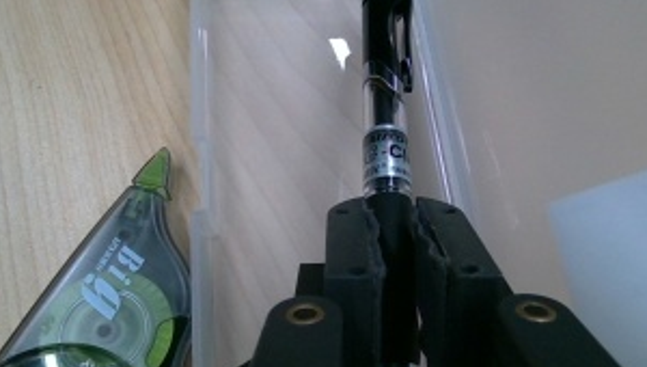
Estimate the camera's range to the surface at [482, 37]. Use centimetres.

approximately 18.0 centimetres

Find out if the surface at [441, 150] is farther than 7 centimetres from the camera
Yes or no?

yes

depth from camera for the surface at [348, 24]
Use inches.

approximately 7.0 inches

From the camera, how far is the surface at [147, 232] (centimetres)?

approximately 12.8 centimetres

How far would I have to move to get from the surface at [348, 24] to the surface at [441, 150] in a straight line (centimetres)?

approximately 5.9 centimetres

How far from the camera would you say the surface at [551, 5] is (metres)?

approximately 0.190 metres

